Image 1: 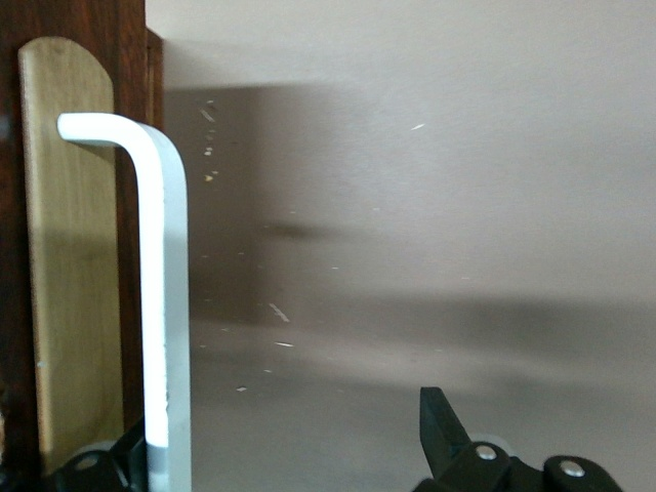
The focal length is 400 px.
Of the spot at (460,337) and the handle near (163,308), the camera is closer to the handle near (163,308).
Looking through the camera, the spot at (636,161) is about 0.220 metres away.
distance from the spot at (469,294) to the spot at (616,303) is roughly 0.082 metres
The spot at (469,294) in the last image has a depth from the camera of 0.246 metres.
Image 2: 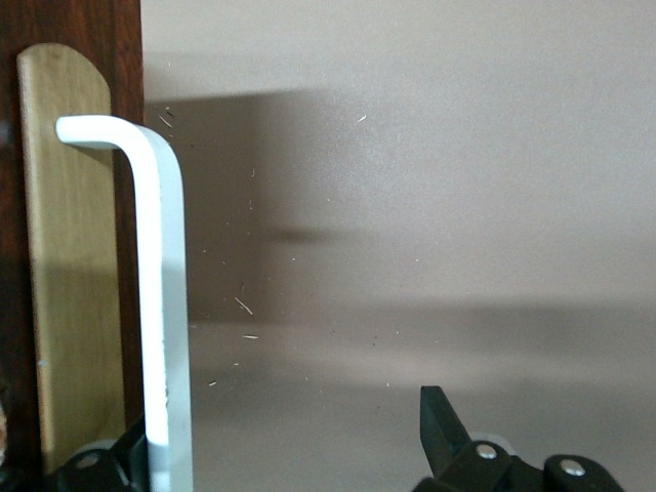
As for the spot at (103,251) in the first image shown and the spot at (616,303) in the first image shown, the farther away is the spot at (616,303) in the first image shown.
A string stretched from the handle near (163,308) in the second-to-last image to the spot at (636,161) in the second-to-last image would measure 0.252 metres.
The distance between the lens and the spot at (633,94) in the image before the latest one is 0.216 metres.
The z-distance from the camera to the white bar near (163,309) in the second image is 0.106 metres.
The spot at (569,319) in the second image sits 0.240 metres from the camera.
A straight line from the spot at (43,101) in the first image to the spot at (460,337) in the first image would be 0.235 metres long.
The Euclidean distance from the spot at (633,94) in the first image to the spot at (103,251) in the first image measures 0.270 metres.
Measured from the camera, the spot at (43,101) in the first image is 0.111 metres away.
